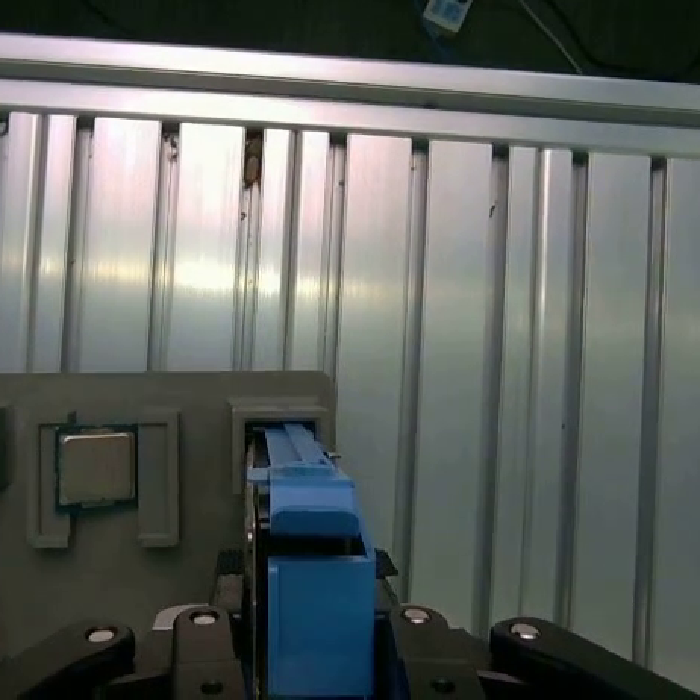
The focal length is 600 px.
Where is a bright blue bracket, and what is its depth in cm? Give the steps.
Pixel: (320, 594)
Edges: (268, 561), (373, 559)
Size in pixels = sqrt((373 - 268)**2 + (561 - 559)**2) = 105 px
Physical size ~ 2.0 cm
Distance = focal length * physical size / size in pixels = 600 * 2.0 / 105 = 11.4 cm
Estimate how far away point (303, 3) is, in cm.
112.4
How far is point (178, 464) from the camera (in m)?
0.267
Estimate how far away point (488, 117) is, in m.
0.290
